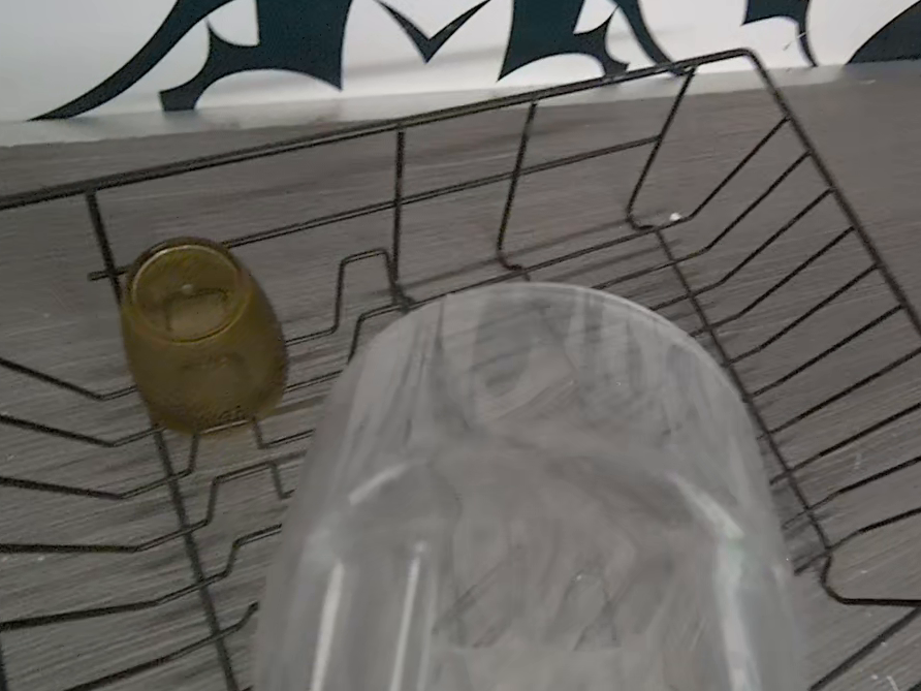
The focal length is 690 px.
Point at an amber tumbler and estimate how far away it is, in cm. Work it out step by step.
Pixel: (202, 344)
Edges: (180, 239), (223, 428)
Size in pixels = √((223 − 180)² + (428 − 239)²) = 194 px
Actual size ≈ 8.8 cm
Depth = focal length × actual size ÷ size in pixels = 690 × 8.8 ÷ 194 = 31.3 cm
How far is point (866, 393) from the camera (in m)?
0.522
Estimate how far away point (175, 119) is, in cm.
47.2
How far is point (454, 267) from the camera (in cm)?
46.3
